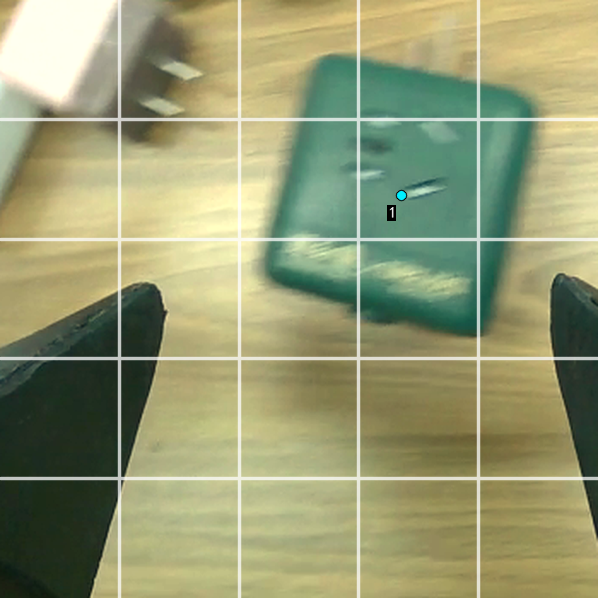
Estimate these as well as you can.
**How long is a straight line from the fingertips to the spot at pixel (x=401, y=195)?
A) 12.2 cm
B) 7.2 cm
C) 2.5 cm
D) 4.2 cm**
C)

